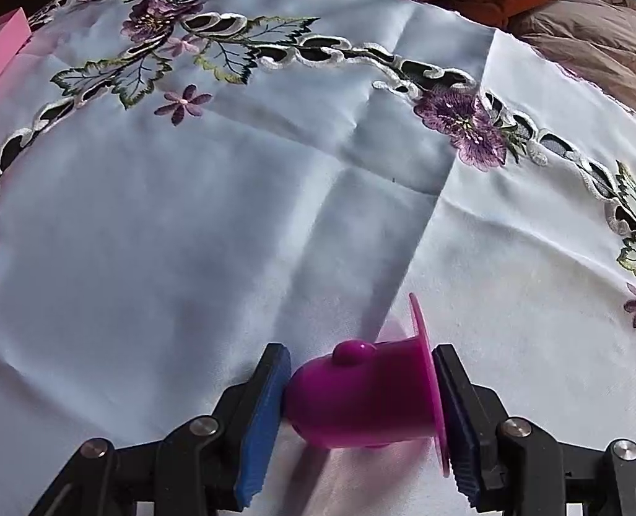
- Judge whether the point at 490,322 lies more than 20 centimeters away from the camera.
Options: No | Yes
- No
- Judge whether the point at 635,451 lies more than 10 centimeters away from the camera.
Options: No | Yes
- No
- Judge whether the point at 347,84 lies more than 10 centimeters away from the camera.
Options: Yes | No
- Yes
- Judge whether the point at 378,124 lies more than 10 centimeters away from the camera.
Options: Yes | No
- Yes
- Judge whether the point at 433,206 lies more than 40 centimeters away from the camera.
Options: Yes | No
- No
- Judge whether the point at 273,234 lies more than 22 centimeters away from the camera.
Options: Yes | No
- No
